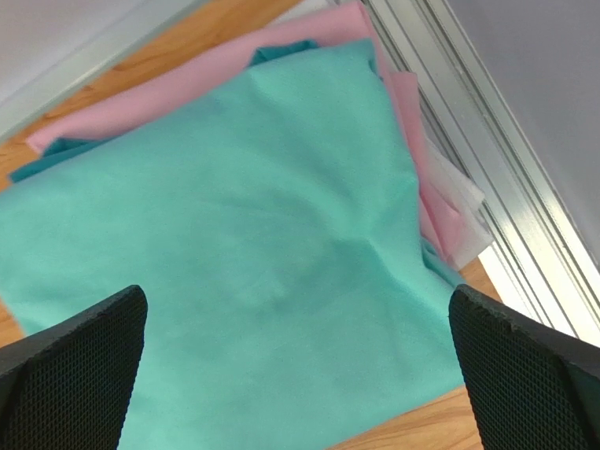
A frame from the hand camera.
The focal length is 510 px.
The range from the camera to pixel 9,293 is 0.274 m.
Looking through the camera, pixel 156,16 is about 0.364 m away.
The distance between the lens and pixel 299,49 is 0.298 m.
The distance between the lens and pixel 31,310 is 0.278 m.
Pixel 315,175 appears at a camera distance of 0.264 m.
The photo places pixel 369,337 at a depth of 0.257 m.
